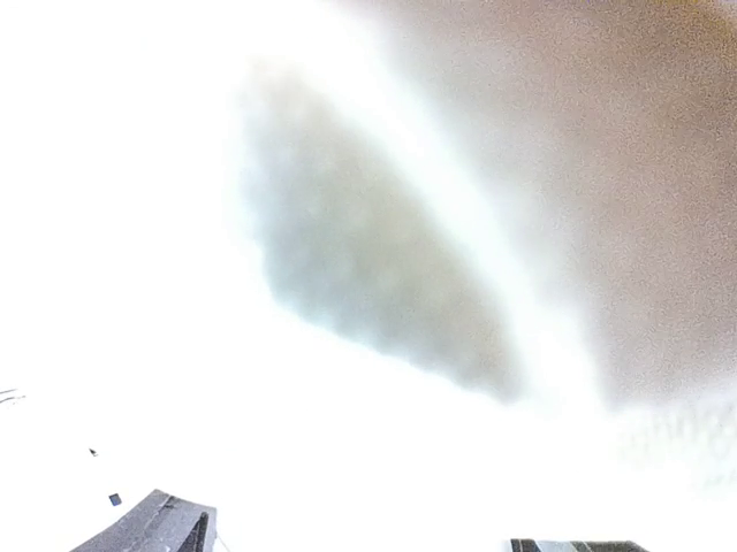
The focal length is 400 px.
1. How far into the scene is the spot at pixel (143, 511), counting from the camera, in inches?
Roughly 2.5 inches.
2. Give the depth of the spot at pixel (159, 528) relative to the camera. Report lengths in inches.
I'd estimate 2.2 inches.
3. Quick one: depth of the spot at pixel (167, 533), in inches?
Close to 2.2 inches.
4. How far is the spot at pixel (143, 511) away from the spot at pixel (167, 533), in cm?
About 1.0 centimeters apart.
